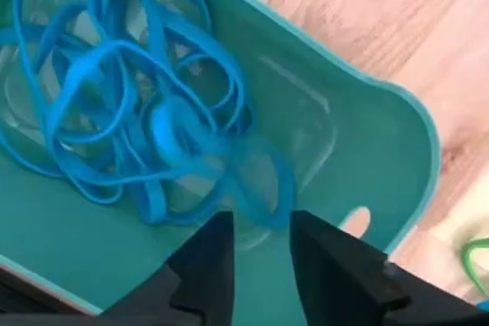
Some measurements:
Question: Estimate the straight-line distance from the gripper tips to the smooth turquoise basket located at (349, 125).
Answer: 6.8 centimetres

